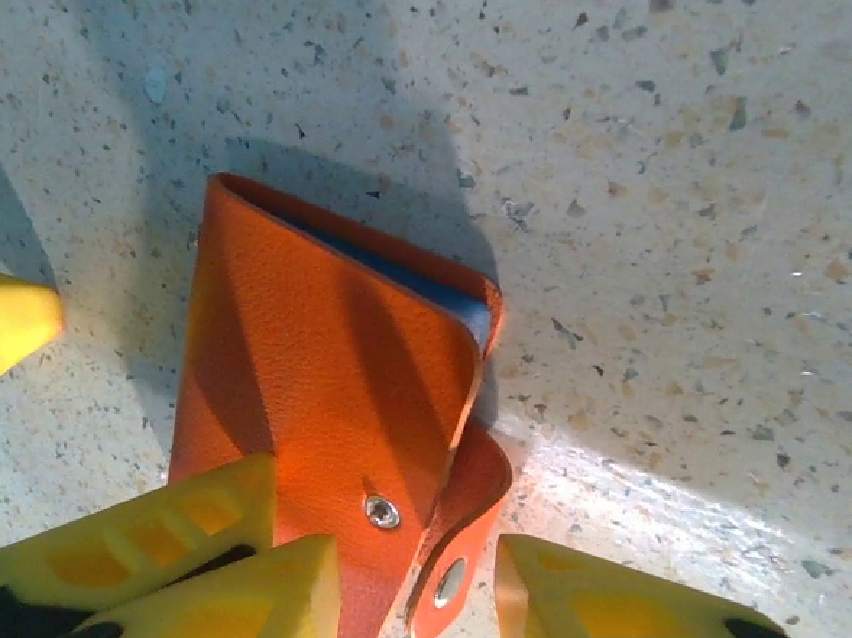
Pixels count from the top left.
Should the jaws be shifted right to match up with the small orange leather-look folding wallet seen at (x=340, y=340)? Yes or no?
no

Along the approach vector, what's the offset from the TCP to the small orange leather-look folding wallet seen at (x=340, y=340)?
30 mm in the pointing direction.

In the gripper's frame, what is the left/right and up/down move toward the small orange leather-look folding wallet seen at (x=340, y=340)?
You'd move 14 mm left and 26 mm up.

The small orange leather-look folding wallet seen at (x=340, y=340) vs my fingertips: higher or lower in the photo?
The small orange leather-look folding wallet seen at (x=340, y=340) is higher in the photo.

